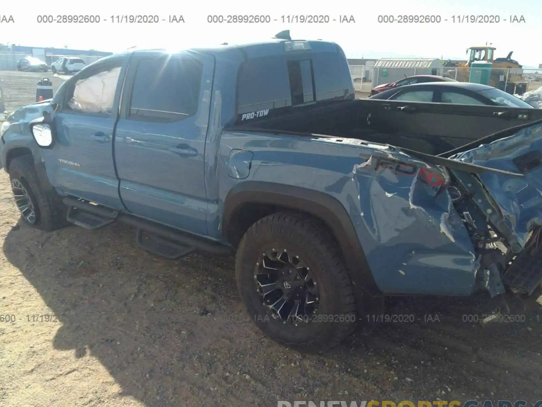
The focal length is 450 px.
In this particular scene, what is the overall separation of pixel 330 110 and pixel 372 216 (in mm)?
1832

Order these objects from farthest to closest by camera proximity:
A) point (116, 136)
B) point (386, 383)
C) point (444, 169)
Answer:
point (116, 136), point (386, 383), point (444, 169)

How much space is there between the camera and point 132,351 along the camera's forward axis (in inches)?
128

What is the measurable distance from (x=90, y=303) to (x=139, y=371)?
1094mm

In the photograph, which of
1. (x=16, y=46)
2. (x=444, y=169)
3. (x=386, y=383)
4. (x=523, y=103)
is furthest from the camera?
(x=16, y=46)

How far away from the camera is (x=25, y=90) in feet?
69.4

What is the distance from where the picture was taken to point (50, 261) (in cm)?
464

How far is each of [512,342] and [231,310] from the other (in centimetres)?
213

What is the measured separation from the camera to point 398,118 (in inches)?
172

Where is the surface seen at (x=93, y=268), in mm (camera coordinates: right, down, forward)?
(-1734, 636, 4490)

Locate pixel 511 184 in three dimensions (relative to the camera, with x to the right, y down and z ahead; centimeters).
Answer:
(131, -10, 241)

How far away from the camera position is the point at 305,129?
3810 millimetres

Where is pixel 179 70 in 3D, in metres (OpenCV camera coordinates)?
(-0.72, -1.05, 3.58)

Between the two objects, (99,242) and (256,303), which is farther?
(99,242)

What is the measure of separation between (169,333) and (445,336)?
205 cm

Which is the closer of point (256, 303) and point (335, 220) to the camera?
point (335, 220)

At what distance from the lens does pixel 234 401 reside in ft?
9.06

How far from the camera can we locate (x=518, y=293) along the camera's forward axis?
258 cm

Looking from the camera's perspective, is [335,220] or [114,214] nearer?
[335,220]

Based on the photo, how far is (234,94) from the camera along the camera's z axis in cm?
331

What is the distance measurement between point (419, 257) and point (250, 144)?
52.2 inches

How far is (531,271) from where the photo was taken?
9.09ft

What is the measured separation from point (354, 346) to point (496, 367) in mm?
939
